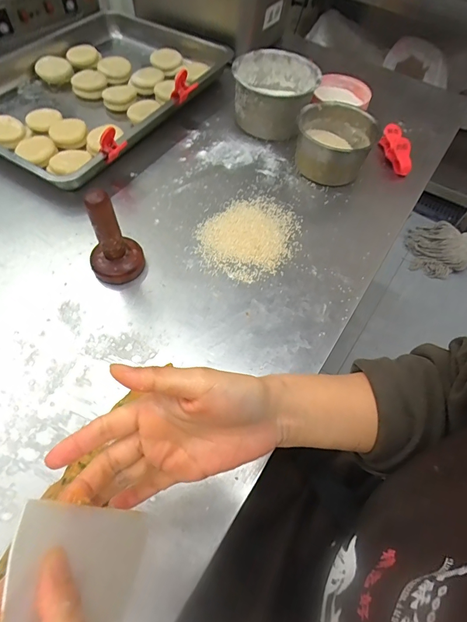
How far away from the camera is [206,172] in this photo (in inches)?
24.82

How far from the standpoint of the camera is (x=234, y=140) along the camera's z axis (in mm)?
676

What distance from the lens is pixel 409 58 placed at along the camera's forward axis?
5.096ft

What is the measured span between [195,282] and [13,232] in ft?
0.902

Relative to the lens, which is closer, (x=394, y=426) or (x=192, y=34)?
(x=394, y=426)

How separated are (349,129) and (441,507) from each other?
622 mm

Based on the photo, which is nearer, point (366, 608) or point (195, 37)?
point (366, 608)

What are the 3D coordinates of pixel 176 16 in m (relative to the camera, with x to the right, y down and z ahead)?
(-0.120, -0.621, 0.790)

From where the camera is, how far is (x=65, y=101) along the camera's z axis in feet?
2.406

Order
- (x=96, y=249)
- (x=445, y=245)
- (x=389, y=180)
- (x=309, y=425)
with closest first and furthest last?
(x=309, y=425), (x=96, y=249), (x=389, y=180), (x=445, y=245)

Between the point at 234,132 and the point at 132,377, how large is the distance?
1.955 feet

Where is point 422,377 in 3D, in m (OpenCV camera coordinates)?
(0.155, 0.054, 0.308)

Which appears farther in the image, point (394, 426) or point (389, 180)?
point (389, 180)

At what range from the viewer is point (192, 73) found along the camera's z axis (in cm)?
76.8

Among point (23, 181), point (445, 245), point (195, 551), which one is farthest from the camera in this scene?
point (445, 245)

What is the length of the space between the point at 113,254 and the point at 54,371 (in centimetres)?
15.9

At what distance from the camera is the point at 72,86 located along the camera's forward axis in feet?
2.348

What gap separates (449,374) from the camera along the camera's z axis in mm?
316

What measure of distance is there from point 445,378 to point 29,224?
0.560 m

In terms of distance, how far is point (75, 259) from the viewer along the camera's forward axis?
51.9 centimetres

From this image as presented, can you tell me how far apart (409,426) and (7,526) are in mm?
372

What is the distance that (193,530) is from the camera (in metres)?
0.359

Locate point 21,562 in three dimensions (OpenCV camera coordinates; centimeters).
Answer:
(-10.5, 12.5, 18.6)
